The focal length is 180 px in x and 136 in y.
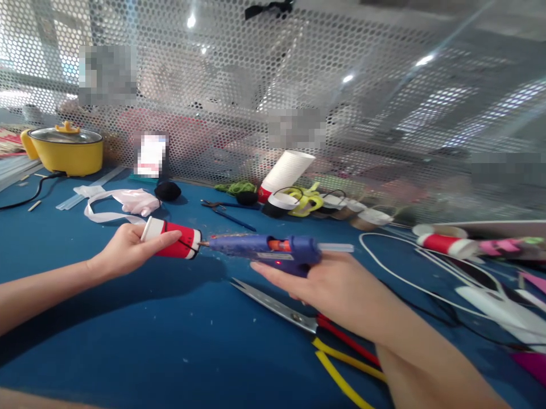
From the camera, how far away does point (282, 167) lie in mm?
538

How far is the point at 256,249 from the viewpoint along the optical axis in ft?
0.60

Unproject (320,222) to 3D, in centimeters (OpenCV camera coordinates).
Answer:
(11.8, 7.0, 65.4)

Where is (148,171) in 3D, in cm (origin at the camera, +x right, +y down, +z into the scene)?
(-32.5, -13.0, 42.9)

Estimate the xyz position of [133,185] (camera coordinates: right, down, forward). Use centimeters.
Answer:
(-36.5, -7.2, 41.2)

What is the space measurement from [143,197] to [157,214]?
0.07 meters

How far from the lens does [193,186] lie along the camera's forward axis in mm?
538

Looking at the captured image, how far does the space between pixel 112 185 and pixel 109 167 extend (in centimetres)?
14.9

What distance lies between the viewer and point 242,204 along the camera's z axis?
551 millimetres

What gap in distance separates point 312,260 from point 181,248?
13.5 cm

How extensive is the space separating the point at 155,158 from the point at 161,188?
0.14 meters

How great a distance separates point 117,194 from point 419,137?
7.254 feet

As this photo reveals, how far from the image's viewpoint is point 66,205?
9.11 inches

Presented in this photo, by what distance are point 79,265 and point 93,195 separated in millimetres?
268

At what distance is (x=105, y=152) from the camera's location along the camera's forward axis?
422 mm

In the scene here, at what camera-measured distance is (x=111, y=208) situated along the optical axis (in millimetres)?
289

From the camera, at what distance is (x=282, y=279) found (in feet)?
0.63

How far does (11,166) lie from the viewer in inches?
8.46
